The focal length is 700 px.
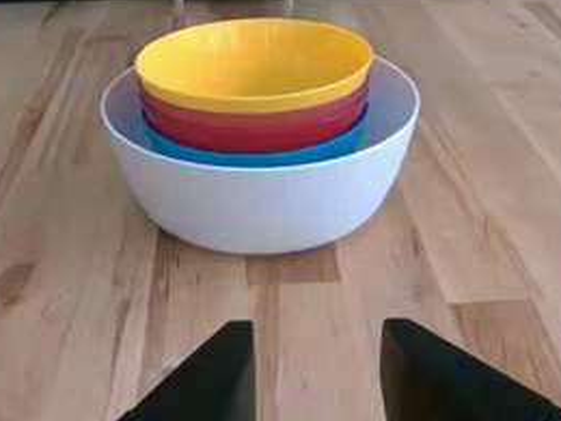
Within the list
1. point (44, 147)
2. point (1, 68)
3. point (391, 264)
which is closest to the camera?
point (391, 264)

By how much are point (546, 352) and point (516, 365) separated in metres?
0.016

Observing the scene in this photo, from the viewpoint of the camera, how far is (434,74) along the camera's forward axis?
0.531m

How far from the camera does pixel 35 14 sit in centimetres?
65.8

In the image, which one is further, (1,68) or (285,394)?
(1,68)

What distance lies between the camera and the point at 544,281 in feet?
1.072

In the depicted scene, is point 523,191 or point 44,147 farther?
point 44,147

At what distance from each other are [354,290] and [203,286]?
0.227ft

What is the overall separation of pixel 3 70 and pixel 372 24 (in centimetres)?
31.4

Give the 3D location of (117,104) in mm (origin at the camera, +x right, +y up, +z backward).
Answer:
(-84, 54, -357)

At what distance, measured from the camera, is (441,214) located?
14.69 inches

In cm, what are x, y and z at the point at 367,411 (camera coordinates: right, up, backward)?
(3.3, -7.5, -26.3)

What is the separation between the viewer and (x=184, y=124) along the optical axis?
0.320 metres

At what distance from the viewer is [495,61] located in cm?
55.1

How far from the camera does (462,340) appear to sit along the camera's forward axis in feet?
0.964

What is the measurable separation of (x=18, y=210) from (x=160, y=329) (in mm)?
129

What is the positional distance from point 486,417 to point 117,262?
285mm

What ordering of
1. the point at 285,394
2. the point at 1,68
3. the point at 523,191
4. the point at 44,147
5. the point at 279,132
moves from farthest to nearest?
the point at 1,68, the point at 44,147, the point at 523,191, the point at 279,132, the point at 285,394

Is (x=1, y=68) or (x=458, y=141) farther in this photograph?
(x=1, y=68)

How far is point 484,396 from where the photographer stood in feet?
0.255

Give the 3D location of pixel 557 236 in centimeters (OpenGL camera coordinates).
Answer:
(13.9, -1.3, -35.6)

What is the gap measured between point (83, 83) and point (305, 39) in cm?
20.5

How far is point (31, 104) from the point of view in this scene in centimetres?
48.8
